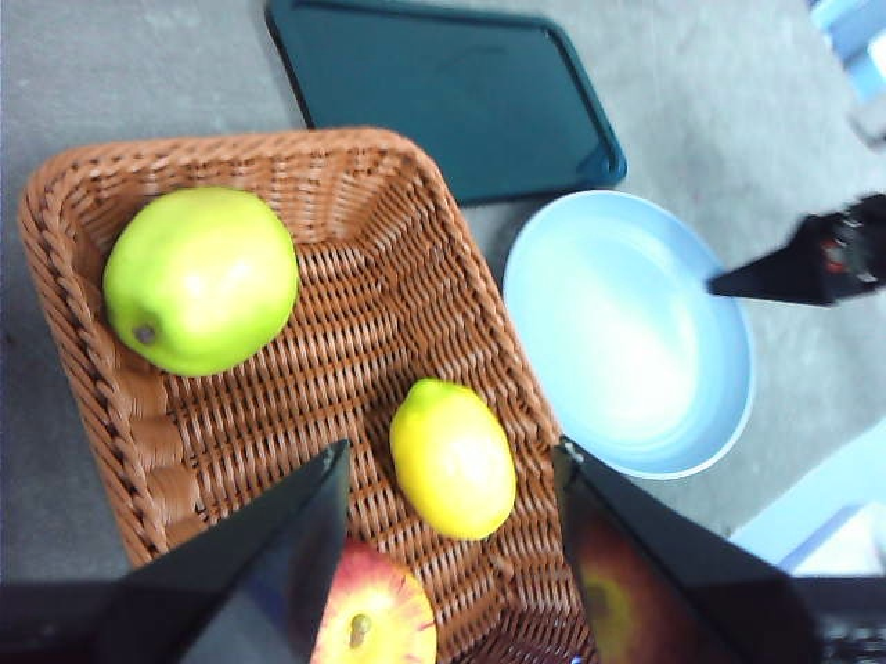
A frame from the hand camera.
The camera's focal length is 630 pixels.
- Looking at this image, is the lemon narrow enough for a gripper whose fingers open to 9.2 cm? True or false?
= true
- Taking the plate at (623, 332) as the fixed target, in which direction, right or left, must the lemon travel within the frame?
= right
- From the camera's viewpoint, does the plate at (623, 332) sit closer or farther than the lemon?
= farther
